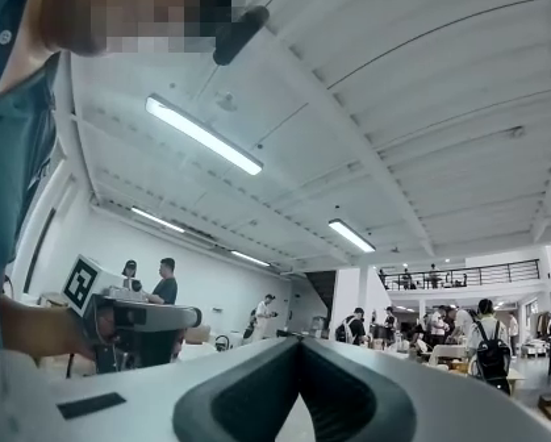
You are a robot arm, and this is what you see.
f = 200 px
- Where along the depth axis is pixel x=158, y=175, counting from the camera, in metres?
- 3.027 metres.
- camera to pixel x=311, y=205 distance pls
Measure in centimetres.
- 293.9 centimetres.
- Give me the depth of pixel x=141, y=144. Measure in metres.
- 2.383 metres.
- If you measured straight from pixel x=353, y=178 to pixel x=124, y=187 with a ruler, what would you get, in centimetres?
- 404.9 centimetres.
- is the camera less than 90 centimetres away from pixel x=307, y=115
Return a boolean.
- False
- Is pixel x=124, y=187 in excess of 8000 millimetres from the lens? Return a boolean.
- False
